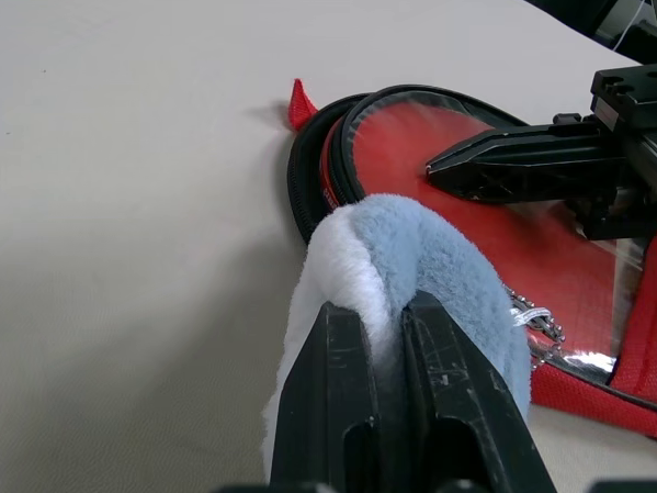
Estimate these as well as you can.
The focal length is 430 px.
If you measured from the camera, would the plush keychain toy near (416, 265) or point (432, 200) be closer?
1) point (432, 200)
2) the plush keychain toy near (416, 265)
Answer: 2)
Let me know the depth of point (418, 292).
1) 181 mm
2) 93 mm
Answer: 2)
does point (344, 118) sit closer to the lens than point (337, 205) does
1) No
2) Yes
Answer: 1)
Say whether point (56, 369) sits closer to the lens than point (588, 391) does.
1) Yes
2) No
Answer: 1)
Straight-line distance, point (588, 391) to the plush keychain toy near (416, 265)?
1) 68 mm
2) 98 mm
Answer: 2)
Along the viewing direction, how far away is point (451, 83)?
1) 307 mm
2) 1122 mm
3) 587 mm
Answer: 1)
